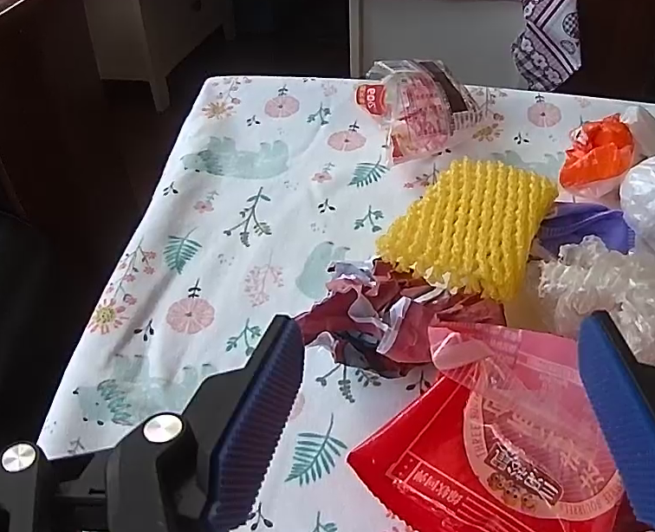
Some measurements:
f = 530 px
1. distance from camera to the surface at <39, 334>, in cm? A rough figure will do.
52 cm
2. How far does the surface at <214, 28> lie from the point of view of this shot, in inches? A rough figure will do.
57 in
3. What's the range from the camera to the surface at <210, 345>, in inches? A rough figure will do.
9 in
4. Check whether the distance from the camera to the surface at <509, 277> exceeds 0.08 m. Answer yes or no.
yes
